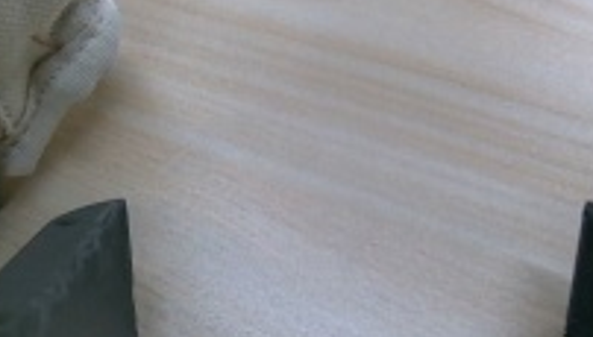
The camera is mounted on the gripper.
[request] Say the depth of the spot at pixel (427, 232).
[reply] 0.117 metres
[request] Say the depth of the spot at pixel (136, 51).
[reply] 0.140 metres
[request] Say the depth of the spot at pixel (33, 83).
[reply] 0.108 metres
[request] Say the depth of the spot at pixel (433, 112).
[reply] 0.132 metres
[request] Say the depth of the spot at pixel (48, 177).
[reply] 0.123 metres
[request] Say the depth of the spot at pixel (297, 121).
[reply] 0.130 metres
